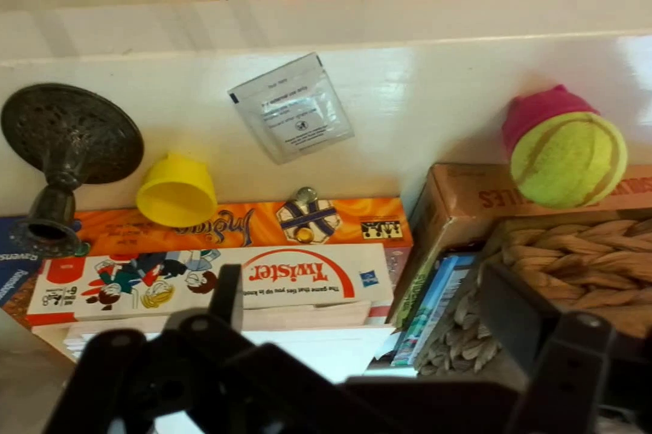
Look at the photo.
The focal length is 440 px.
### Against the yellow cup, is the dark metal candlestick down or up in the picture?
up

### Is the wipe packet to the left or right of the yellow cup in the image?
right

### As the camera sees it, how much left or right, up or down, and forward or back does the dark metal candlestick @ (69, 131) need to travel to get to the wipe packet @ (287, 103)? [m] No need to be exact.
right by 0.14; up by 0.02; forward by 0.00

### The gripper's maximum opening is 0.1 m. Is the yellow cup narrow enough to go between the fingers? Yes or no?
Yes.

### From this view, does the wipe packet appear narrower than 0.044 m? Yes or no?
No.

